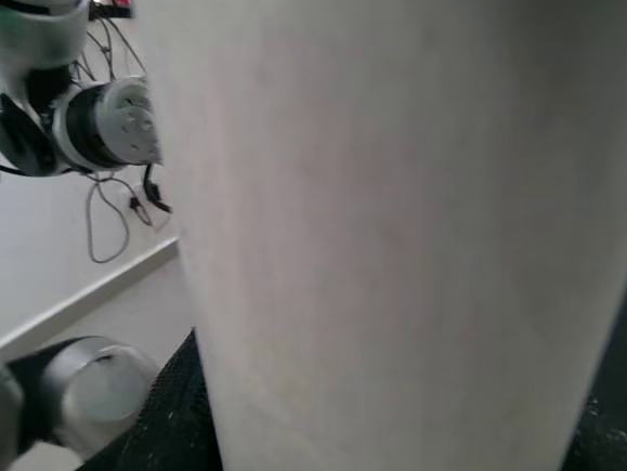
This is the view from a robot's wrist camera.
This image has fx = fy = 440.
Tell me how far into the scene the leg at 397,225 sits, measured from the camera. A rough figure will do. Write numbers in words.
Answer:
Five centimetres.
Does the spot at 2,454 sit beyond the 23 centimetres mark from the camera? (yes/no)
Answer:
Yes.
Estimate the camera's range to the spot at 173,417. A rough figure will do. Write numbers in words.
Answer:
Six centimetres.
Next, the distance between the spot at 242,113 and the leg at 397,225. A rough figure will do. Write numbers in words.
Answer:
Two centimetres.
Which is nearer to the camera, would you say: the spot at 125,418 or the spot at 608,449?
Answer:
The spot at 608,449.
